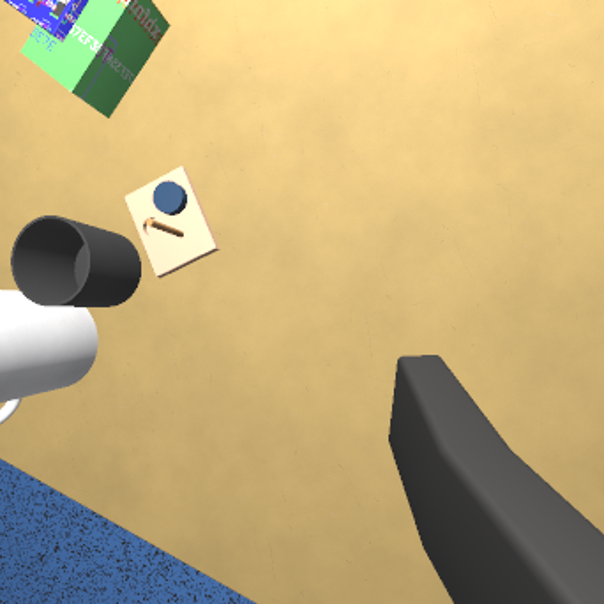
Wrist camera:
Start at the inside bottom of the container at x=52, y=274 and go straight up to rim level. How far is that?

about 7.1 cm

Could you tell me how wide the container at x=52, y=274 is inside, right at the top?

about 6.3 cm

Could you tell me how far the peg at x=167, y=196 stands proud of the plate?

about 1.0 cm

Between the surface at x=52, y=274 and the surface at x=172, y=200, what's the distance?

about 11.9 cm

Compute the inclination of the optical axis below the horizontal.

about 81 degrees

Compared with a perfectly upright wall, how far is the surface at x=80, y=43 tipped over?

about 90 degrees

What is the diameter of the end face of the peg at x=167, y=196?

about 2.6 cm

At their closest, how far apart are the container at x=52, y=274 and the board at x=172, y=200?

about 1.1 cm

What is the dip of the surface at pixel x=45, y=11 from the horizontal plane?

about 25 degrees

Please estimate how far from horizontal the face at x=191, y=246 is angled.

about 2 degrees

